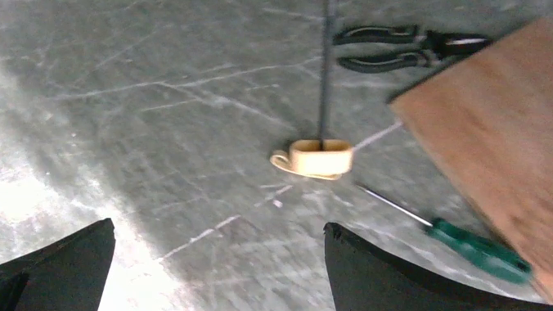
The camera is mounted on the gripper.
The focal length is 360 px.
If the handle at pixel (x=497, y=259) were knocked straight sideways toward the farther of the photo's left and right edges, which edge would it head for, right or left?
Left.

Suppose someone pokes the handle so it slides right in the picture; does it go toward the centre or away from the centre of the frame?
Away from the centre.

